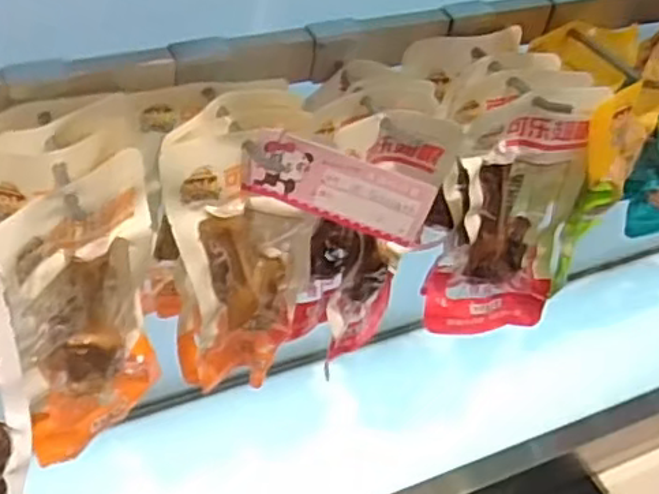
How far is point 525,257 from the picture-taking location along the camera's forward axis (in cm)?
57.0

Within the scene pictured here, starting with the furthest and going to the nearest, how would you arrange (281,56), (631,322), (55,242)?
(631,322) → (281,56) → (55,242)

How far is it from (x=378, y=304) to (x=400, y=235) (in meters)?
0.151

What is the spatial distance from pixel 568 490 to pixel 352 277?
416 mm

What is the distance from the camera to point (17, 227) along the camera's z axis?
1.146ft

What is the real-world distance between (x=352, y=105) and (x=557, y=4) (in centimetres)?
18.5

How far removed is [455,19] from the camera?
1.690 ft

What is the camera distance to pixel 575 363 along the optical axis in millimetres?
804

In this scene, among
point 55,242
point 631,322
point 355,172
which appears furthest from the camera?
point 631,322

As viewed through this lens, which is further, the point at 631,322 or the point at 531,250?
the point at 631,322

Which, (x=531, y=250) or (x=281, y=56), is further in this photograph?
(x=531, y=250)

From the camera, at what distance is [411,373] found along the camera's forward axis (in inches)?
30.88

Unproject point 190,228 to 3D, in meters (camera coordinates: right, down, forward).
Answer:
(-0.076, -0.010, 0.427)

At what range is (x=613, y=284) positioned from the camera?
89.5 centimetres

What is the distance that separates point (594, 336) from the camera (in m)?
0.838

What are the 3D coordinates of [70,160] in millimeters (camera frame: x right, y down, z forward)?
(-131, -44, 393)

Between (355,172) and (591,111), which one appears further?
(591,111)

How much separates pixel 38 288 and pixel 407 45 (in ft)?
0.910

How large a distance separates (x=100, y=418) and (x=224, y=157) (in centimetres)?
18.6

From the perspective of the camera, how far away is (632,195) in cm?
61.9

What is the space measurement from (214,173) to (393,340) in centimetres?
43.8

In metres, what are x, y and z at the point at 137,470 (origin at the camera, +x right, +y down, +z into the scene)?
(-0.165, 0.191, 0.665)

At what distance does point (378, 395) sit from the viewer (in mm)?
765
